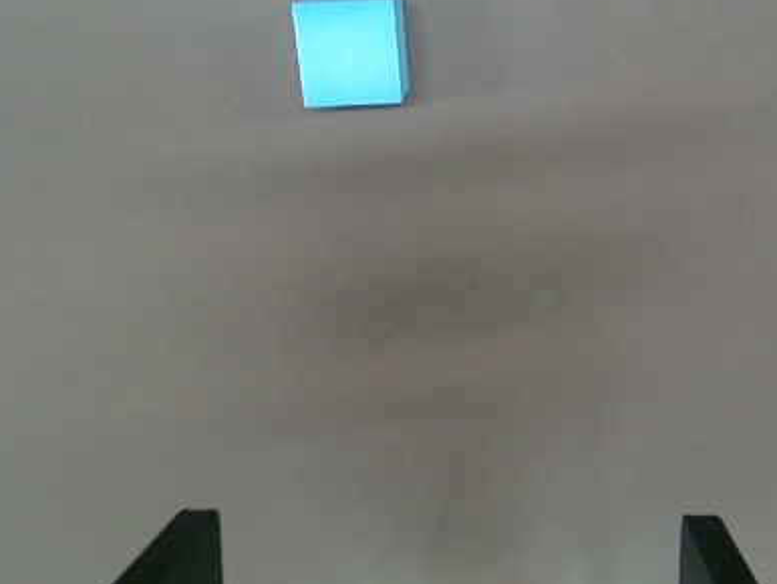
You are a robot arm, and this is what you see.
Ignoring left-right and up-down, how far ahead of the fingers along the gripper's axis is the light blue block?
[a] 27.1 inches
[b] 12.4 inches
[b] 12.4 inches
Shift needed to aim at the light blue block, excluding any forward motion?
[a] right by 3.2 inches / down by 5.8 inches
[b] left by 3.2 inches / up by 5.8 inches
[c] right by 3.2 inches / up by 5.8 inches
[d] left by 3.2 inches / down by 5.8 inches
[b] left by 3.2 inches / up by 5.8 inches
